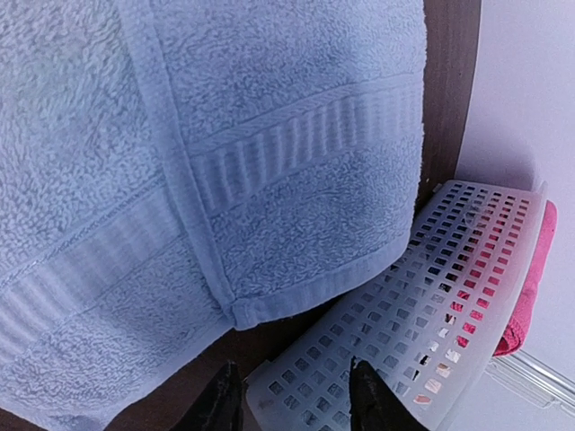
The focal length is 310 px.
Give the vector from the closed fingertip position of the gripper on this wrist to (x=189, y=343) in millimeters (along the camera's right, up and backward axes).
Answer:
(-43, 2, -19)

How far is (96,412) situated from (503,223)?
0.284m

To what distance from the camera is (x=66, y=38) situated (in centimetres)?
4.3

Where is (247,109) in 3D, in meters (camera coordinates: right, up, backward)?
(-0.012, 0.029, -0.080)

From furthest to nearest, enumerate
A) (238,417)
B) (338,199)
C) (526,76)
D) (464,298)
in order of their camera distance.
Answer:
(526,76), (464,298), (338,199), (238,417)

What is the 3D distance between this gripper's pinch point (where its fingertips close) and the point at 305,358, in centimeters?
8.4

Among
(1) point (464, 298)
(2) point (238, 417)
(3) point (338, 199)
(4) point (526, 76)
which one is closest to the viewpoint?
(2) point (238, 417)

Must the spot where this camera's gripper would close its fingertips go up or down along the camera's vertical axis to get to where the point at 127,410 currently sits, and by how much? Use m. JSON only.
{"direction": "down", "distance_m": 0.037}

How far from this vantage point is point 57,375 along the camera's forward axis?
0.226ft

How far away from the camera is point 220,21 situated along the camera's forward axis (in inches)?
2.53

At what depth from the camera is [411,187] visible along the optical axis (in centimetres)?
12.2

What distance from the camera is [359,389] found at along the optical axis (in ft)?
0.255

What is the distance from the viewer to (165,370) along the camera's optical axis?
0.352ft

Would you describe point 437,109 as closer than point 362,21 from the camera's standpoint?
No

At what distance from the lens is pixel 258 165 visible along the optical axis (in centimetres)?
9.1

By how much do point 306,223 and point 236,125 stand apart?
45mm

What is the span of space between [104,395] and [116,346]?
2.5 cm

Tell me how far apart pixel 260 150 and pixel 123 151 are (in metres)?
0.039

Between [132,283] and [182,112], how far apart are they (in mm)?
54

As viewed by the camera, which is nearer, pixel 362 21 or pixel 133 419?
pixel 362 21

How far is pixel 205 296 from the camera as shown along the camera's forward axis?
10.9 cm

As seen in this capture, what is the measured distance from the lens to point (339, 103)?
3.74 inches

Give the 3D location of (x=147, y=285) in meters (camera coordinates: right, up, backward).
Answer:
(-0.046, -0.023, -0.088)

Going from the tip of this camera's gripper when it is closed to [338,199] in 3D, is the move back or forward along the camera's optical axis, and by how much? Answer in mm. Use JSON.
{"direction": "forward", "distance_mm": 18}

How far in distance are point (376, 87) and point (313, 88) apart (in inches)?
1.01

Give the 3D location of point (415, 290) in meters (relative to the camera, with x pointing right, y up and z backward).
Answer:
(0.081, -0.051, -0.185)
